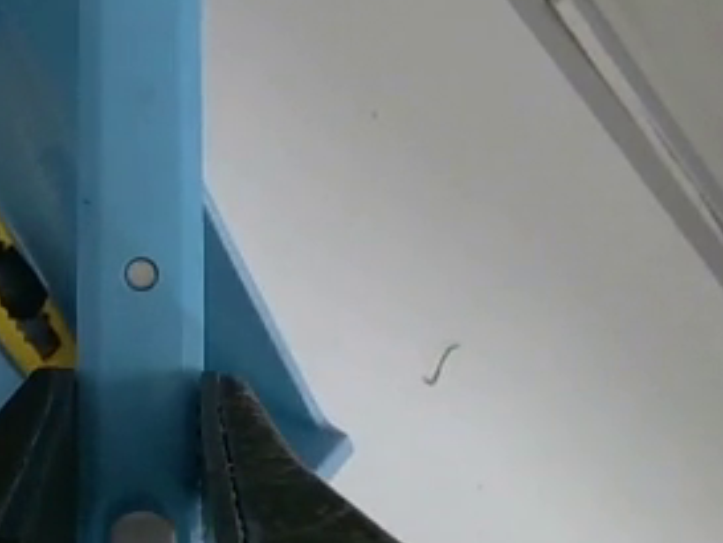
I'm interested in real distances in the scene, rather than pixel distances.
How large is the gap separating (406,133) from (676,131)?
184 millimetres

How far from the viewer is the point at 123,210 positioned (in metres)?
0.12

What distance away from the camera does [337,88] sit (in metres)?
0.30

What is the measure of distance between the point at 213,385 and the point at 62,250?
3.28 inches

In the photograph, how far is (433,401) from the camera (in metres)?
0.34

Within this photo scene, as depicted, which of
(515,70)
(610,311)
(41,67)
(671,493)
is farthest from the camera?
(671,493)

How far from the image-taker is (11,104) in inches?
7.20

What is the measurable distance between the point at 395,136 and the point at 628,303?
0.511 ft

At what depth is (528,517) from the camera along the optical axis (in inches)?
15.27

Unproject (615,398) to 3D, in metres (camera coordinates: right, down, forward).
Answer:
(0.098, 0.050, 0.431)

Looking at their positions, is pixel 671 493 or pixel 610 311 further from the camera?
pixel 671 493

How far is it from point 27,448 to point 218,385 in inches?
1.24

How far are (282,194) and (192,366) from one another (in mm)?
165

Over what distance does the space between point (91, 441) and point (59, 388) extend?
0.036 ft

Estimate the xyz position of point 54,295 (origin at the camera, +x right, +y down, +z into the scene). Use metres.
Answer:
(-0.065, 0.005, 0.212)

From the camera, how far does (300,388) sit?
205 mm

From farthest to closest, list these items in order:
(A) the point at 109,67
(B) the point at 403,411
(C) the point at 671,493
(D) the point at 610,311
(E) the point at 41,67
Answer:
(C) the point at 671,493, (D) the point at 610,311, (B) the point at 403,411, (E) the point at 41,67, (A) the point at 109,67

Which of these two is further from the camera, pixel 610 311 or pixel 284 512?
pixel 610 311

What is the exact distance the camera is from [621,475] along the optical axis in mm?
436

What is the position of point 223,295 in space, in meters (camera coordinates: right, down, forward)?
(-0.027, 0.005, 0.199)

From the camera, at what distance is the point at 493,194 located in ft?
1.19

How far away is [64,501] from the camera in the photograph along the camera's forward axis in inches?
3.70

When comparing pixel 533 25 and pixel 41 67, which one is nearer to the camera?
pixel 41 67
